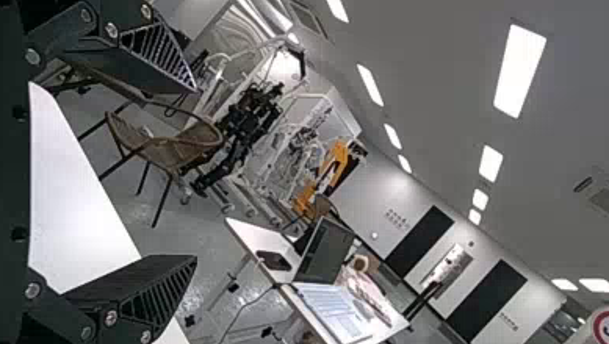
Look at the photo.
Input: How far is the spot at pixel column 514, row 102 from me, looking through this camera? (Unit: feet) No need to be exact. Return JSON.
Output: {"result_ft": 10}
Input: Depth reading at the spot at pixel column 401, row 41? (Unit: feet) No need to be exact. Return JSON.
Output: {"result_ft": 13}
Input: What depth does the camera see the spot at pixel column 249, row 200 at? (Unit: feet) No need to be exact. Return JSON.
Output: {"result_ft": 15}
